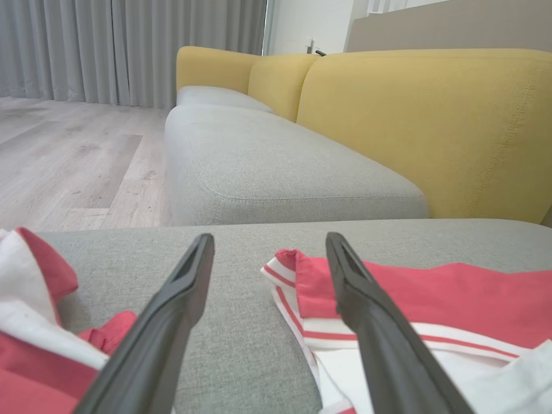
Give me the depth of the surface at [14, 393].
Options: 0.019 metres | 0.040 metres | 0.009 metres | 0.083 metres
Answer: 0.083 metres
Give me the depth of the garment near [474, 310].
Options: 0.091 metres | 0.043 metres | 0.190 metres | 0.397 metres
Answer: 0.190 metres
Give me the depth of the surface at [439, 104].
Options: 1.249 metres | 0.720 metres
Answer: 0.720 metres
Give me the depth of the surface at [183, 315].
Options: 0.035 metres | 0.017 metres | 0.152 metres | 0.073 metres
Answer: 0.073 metres
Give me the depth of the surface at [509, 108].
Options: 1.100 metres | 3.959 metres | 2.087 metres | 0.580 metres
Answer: 0.580 metres
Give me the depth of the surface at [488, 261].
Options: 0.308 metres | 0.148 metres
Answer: 0.308 metres
